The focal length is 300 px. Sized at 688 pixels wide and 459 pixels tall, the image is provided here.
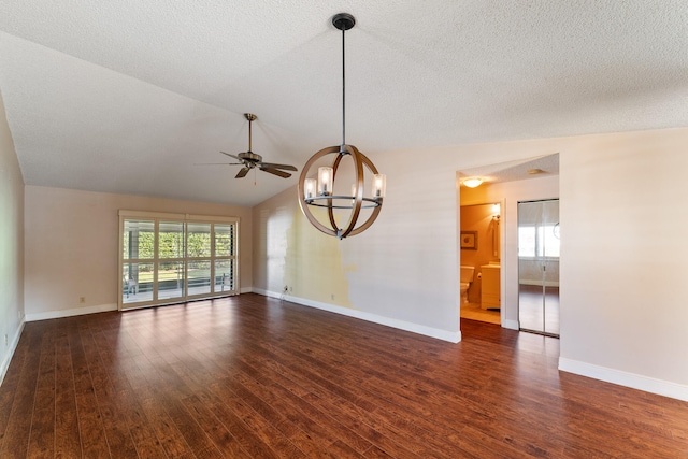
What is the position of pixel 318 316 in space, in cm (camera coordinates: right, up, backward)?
(-47, -163, -566)

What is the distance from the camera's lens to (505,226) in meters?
4.99

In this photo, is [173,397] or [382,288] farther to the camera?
[382,288]

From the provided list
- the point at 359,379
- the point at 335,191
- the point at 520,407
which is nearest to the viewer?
the point at 520,407

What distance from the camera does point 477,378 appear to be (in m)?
3.14

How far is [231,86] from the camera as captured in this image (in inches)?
113

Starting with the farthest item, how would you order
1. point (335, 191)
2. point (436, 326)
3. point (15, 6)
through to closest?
point (335, 191), point (436, 326), point (15, 6)

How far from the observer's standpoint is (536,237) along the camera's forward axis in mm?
4676

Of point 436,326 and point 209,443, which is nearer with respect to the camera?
point 209,443

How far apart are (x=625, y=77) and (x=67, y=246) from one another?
807 centimetres

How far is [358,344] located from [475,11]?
379 centimetres

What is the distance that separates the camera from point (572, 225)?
3309 mm

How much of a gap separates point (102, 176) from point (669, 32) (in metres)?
7.08

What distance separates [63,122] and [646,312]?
662cm

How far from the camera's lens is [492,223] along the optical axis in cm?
665

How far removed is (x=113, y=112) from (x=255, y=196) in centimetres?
400

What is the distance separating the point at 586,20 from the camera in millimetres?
1641

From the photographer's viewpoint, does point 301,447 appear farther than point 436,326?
No

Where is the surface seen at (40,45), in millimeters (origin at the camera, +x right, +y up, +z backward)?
(-2410, 1459, -2396)

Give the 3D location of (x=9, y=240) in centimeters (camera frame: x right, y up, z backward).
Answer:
(-396, -13, -357)

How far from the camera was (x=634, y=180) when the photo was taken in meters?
2.97

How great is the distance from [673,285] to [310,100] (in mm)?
3849

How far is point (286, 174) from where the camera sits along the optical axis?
14.3ft
